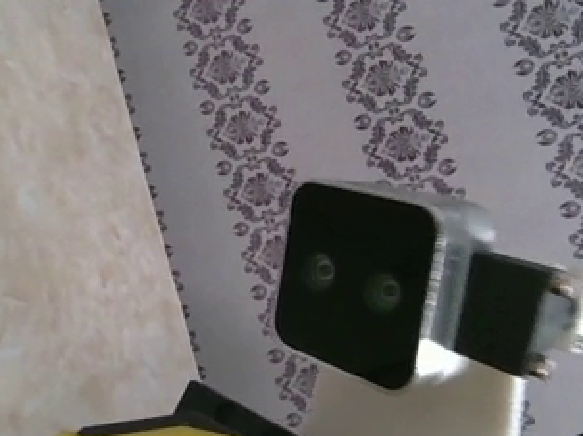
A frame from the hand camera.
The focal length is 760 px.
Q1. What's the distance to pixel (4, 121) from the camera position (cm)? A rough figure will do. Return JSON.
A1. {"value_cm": 46}

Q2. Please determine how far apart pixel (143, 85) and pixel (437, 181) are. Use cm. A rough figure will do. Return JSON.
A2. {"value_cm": 29}

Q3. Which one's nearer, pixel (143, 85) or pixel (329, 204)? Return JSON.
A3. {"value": "pixel (329, 204)"}

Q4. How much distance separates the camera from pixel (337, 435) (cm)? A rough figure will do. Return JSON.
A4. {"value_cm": 18}

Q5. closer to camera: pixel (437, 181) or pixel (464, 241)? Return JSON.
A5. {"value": "pixel (464, 241)"}

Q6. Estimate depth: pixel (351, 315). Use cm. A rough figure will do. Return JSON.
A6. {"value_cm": 17}

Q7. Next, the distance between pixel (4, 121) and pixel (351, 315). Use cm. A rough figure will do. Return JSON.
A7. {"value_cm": 35}

